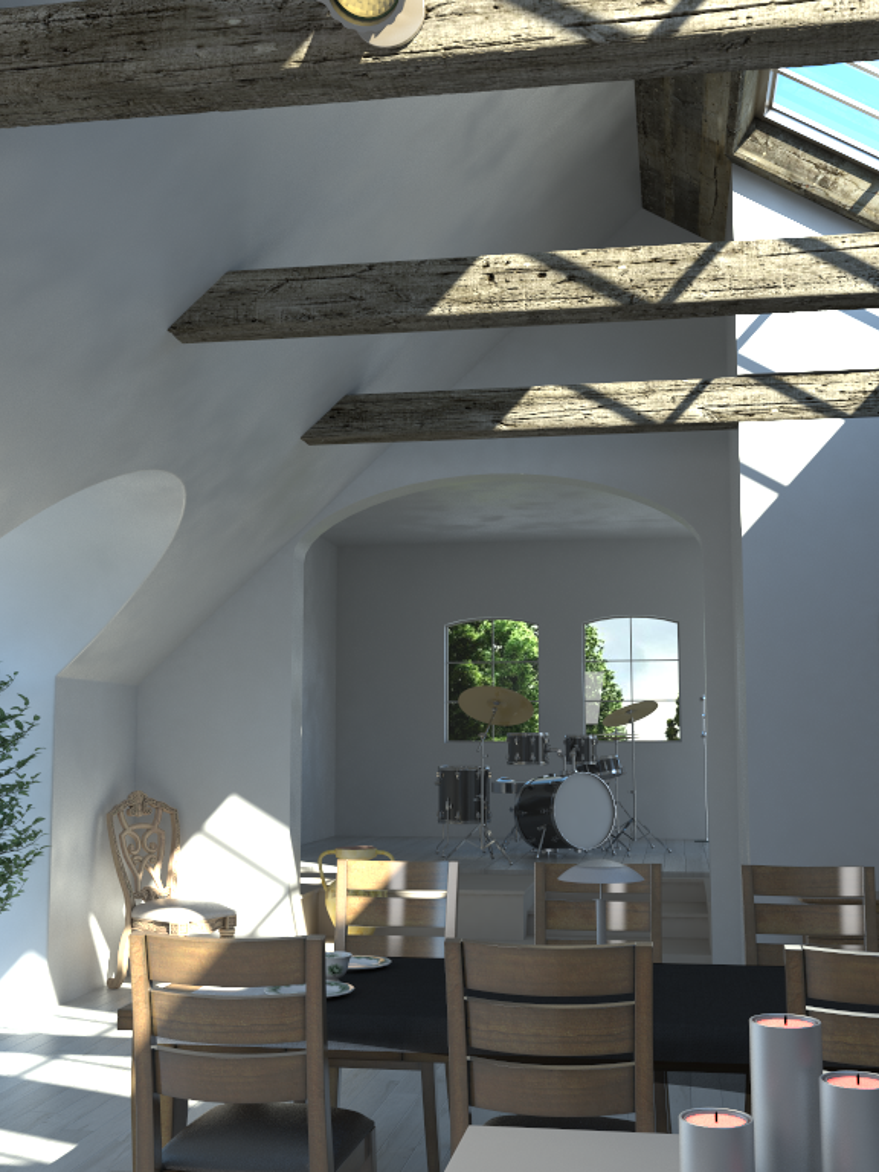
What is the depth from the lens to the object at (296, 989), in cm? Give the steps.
Opposite edges: (260, 989), (354, 989)
Physical size across the view ≈ 26.3 cm
Size in pixels = 354 − 260 = 94 px
Focal length ≈ 1350 px
Depth = focal length × physical size / size in pixels = 1350 × 26.3 / 94 = 377.7 cm
